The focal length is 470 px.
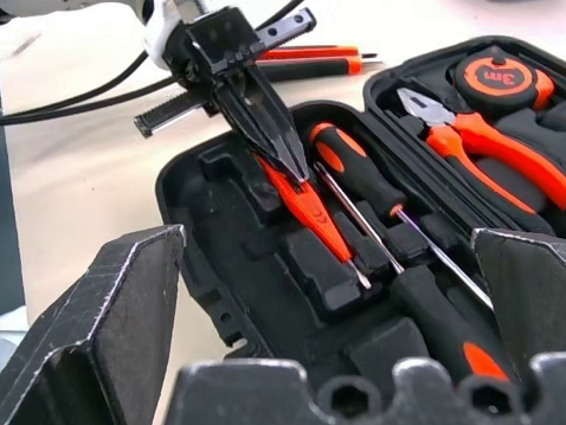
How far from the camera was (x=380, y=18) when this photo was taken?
0.441 meters

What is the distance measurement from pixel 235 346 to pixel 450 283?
113 millimetres

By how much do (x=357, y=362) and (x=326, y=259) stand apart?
0.183 feet

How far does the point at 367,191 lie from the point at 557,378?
22.1cm

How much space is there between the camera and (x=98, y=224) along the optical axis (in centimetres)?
30.3

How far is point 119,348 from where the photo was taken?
65mm

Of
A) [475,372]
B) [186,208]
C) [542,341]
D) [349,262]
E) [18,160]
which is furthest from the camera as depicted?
[18,160]

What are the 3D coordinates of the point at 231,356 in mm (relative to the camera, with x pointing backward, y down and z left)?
(-204, 63, 22)

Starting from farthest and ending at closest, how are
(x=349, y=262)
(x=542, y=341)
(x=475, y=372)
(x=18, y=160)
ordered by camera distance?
(x=18, y=160) → (x=349, y=262) → (x=475, y=372) → (x=542, y=341)

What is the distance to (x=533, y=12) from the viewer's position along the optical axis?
42.5 centimetres

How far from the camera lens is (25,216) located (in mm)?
315

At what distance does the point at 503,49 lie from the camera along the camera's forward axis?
1.130 feet

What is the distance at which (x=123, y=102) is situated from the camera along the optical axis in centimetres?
38.7

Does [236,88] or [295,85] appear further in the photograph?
[295,85]

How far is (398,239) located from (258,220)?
0.085 metres

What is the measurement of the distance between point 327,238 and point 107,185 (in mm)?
167

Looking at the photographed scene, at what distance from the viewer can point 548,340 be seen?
0.239ft

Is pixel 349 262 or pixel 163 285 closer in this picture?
pixel 163 285

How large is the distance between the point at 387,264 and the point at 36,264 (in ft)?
0.686

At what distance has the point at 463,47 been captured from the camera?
1.122ft

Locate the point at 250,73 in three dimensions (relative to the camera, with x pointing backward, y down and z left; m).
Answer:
(-0.270, -0.078, 0.018)

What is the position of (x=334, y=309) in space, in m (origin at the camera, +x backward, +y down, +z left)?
(-0.224, 0.047, -0.025)

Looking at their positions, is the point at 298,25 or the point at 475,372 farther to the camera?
the point at 298,25
